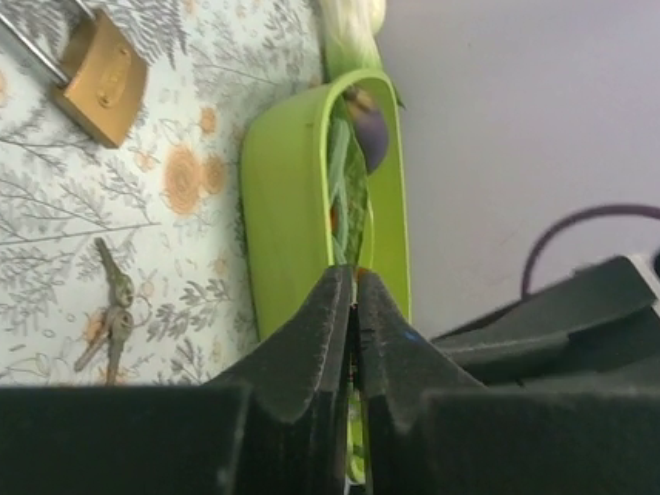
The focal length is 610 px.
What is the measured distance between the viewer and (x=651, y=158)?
0.685 meters

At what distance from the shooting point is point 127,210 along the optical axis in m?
0.349

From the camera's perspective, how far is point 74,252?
31.1 cm

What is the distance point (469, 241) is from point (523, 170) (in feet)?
0.360

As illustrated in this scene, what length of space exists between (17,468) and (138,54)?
1.096 ft

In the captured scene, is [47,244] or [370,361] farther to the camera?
[47,244]

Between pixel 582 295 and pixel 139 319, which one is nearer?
pixel 582 295

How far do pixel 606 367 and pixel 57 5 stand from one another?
0.960ft

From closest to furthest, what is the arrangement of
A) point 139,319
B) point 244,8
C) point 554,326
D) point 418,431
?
point 418,431 < point 554,326 < point 139,319 < point 244,8

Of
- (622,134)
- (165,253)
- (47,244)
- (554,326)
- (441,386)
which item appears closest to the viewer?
(441,386)

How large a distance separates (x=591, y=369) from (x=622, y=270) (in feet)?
0.127

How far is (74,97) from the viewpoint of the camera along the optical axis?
0.289m

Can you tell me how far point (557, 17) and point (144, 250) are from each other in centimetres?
58.9

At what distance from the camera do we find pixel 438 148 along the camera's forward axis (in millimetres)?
759

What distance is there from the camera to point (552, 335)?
0.644ft

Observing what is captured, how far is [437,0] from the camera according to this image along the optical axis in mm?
750

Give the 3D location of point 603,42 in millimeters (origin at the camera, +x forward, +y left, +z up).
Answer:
(694, -328, 245)

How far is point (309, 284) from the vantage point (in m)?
0.460

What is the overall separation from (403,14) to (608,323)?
646mm

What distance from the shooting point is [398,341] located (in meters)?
0.099

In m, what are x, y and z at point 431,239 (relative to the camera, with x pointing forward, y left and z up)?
(0.769, -0.129, 0.010)

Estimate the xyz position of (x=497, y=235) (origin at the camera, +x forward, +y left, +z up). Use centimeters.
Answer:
(74.3, -20.8, 1.5)

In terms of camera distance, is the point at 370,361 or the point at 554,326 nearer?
the point at 370,361
